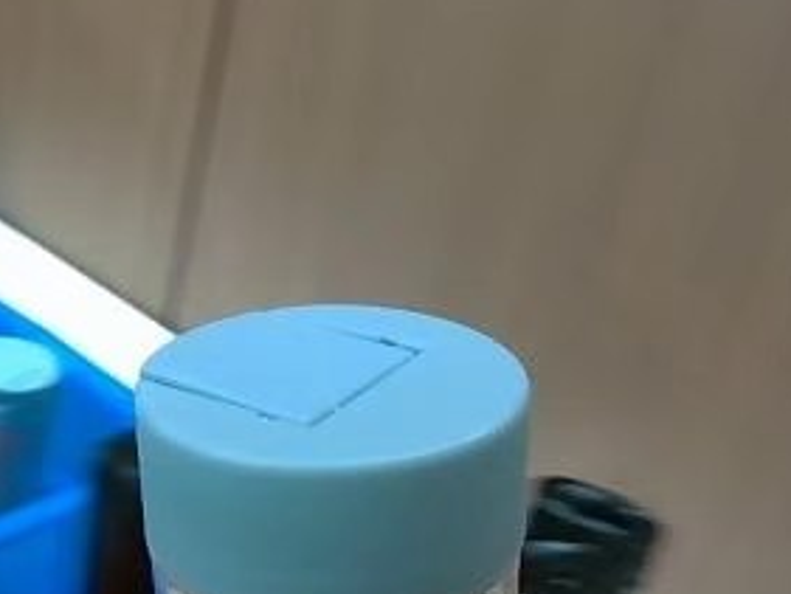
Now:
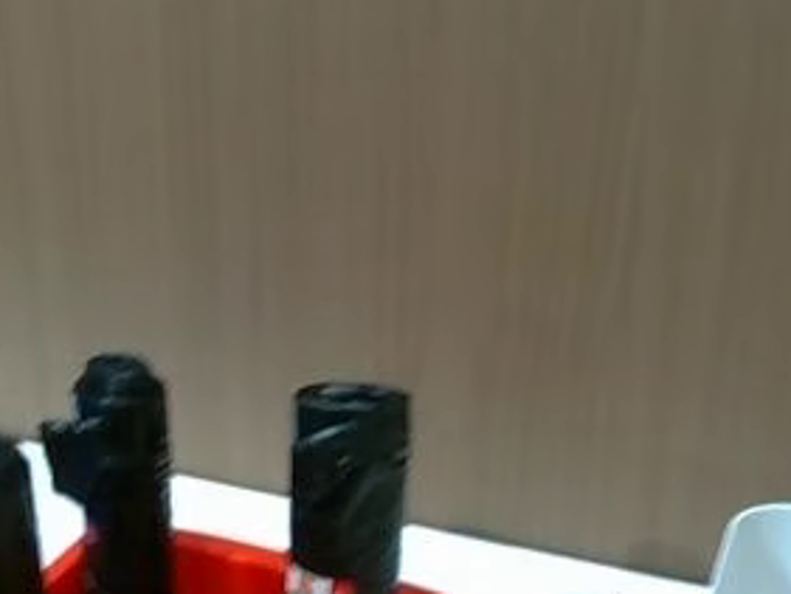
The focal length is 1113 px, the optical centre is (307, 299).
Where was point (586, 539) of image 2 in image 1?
out of view
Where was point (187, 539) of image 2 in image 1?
hidden
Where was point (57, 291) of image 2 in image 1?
[311, 237]
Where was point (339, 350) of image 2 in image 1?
[586, 404]
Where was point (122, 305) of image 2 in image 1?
[372, 274]
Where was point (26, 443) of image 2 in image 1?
hidden
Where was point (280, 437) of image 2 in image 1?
hidden
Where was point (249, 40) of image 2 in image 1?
[601, 43]
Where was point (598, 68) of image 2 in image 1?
out of view
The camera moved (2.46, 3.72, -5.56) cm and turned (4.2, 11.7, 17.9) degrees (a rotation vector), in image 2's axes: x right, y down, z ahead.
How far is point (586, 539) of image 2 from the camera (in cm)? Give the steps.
In image 1: out of view, so can't triangulate
Depth ≈ 61.2 cm
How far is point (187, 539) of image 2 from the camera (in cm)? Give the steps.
In image 1: hidden, so can't triangulate
Depth ≈ 50.2 cm
